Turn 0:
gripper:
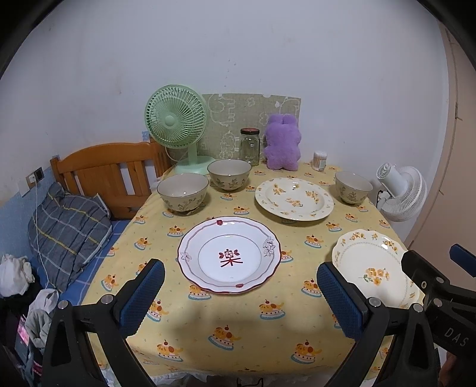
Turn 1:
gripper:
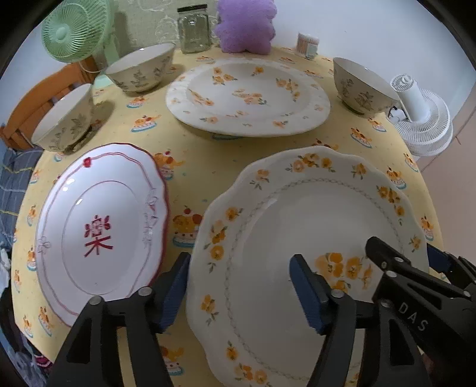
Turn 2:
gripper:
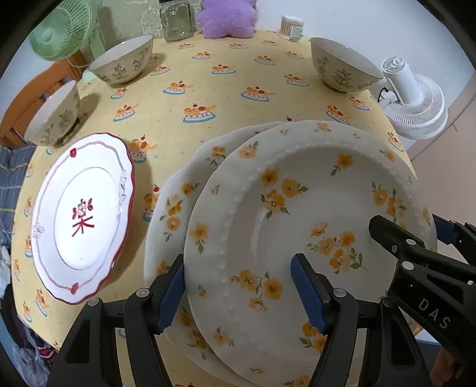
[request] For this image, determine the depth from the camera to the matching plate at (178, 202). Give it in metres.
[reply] 0.116 meters.
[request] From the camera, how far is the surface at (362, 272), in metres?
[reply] 0.112 meters.
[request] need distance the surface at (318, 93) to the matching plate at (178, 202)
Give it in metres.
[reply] 0.248 meters.
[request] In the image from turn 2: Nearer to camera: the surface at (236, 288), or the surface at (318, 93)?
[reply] The surface at (236, 288).
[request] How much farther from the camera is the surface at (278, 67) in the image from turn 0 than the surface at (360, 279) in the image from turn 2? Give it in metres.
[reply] 0.422 meters.
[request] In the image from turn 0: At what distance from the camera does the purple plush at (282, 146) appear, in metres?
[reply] 0.615 meters.
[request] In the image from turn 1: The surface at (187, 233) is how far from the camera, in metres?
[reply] 0.142 meters.
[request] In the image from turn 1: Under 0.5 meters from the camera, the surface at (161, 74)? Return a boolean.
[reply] True
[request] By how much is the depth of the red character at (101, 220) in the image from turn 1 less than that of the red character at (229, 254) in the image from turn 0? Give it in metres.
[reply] 0.188 meters.
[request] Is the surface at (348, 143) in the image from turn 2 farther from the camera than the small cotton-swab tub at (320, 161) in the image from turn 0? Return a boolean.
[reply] False
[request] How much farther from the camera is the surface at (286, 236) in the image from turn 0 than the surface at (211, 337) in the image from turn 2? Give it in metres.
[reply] 0.290 meters.
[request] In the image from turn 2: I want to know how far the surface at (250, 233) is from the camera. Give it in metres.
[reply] 0.115 meters.
